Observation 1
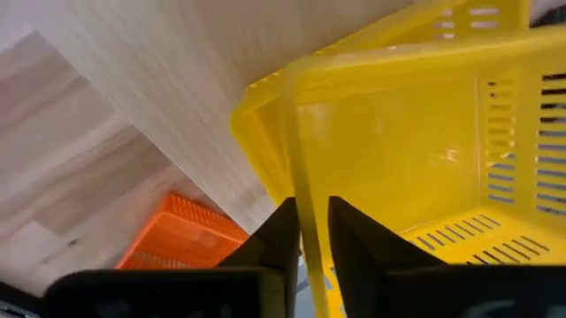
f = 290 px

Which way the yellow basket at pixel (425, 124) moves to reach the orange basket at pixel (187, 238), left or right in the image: left.
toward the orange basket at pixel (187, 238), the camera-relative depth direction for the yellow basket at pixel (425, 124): farther
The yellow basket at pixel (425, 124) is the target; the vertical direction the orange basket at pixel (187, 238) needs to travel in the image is up.
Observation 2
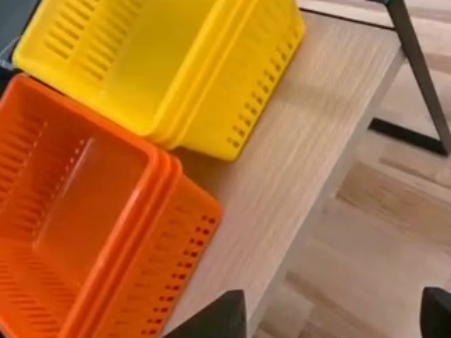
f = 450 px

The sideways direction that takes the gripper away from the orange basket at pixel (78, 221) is right.
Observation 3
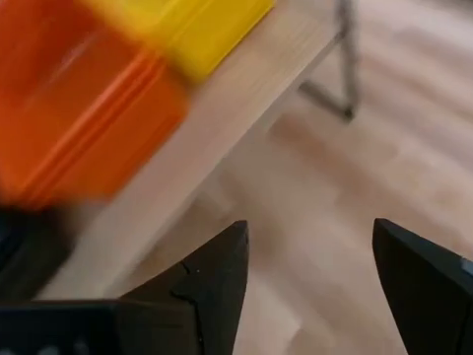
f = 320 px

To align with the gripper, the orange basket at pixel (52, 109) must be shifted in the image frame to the right.
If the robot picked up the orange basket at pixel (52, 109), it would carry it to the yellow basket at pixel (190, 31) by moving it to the right in the frame.
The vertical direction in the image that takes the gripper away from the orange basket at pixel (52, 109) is down.
